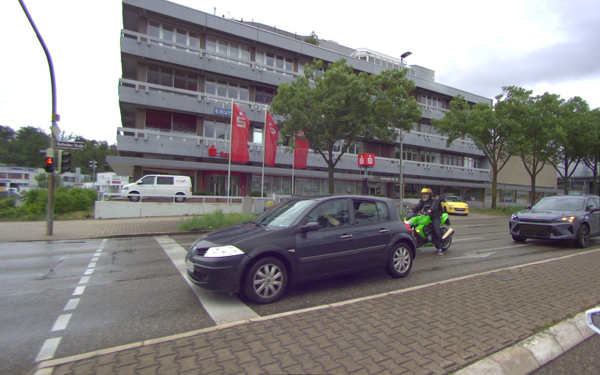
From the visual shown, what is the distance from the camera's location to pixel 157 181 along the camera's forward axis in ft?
72.9

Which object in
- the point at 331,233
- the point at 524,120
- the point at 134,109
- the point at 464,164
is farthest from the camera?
the point at 464,164

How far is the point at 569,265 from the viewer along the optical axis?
18.6 ft

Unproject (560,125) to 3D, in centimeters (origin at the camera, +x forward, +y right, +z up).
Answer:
(2818, 2363, 567)

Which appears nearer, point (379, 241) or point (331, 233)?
point (331, 233)

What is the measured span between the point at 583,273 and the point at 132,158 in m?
27.2

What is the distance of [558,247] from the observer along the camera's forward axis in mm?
8597

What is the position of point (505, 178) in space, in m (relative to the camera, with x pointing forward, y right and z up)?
(54.46, 35.90, 1.89)

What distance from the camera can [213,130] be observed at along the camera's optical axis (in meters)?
29.8

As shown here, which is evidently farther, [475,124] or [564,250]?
[475,124]

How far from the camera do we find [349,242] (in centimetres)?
487

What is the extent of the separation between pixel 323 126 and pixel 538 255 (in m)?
11.4

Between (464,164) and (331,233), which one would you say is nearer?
(331,233)

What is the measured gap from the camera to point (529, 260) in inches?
243

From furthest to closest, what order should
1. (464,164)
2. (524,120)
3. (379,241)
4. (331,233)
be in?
1. (464,164)
2. (524,120)
3. (379,241)
4. (331,233)

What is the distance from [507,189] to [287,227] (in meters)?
64.3

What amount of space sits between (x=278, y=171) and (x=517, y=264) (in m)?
27.6

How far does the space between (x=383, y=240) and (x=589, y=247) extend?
6431mm

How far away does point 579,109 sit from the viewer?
94.3ft

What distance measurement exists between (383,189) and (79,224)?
34792 millimetres

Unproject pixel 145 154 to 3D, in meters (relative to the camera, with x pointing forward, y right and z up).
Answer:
(26.43, -13.50, 2.88)

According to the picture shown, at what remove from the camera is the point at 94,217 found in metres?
16.4

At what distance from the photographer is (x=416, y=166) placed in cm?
4170
